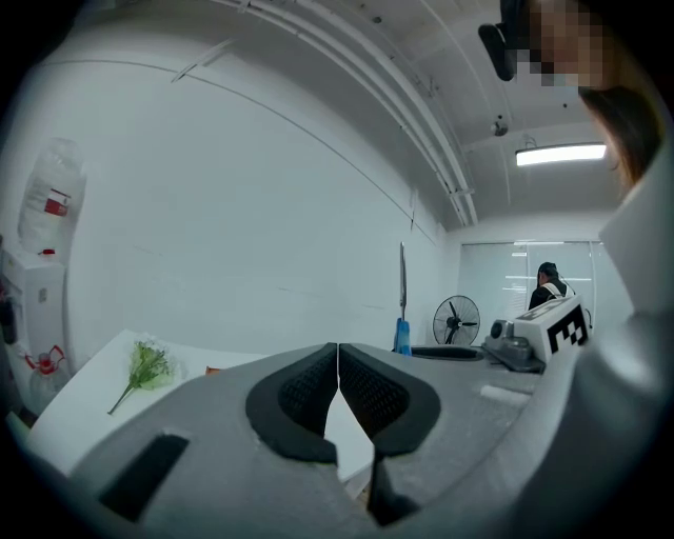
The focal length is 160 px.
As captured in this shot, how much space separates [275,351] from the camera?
33.55 inches

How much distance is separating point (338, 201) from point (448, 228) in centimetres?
256.4

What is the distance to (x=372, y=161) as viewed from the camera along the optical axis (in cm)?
137.0

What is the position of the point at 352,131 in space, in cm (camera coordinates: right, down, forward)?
(13.5, -128.4, 121.6)

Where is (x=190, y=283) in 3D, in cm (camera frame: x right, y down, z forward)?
(-70.9, 7.7, 60.0)

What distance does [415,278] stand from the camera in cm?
185.1

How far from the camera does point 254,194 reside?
0.779 m

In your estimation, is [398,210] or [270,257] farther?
[398,210]

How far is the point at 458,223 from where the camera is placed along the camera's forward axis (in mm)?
2501

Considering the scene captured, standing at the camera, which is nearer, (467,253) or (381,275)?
(381,275)

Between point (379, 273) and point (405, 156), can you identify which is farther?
point (405, 156)

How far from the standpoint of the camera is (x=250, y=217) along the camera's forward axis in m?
0.774

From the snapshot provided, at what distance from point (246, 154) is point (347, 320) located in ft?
4.267

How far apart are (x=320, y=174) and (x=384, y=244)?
84.1cm

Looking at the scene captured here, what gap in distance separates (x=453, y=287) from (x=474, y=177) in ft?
7.179

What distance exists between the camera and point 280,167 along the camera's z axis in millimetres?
858

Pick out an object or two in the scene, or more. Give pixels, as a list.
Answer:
- scissors [400,306]

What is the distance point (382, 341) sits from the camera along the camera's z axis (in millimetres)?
1476
